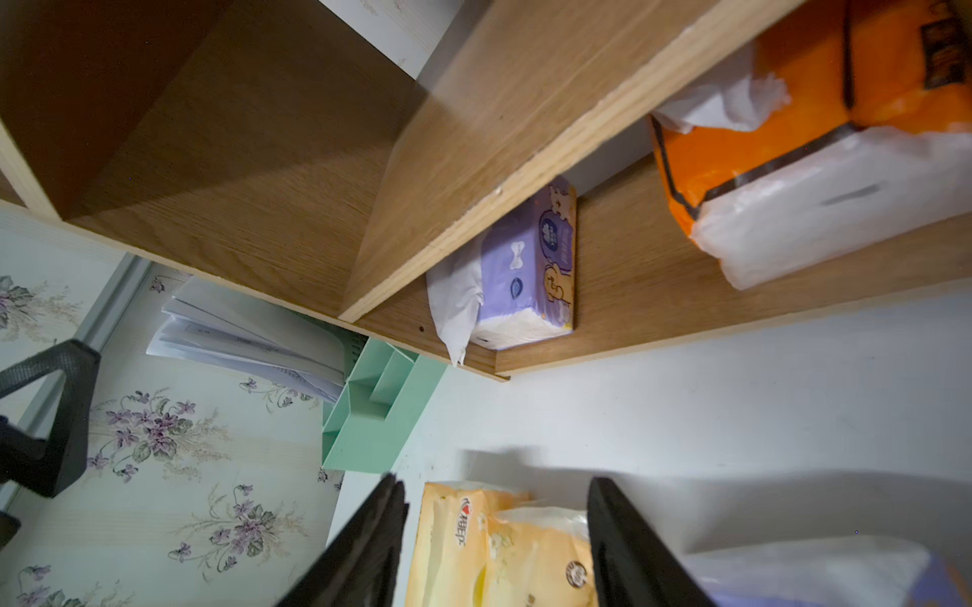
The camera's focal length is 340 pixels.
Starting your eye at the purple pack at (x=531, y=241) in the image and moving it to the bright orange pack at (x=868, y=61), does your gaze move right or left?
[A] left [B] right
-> B
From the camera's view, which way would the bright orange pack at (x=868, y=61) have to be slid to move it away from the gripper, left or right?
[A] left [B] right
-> B
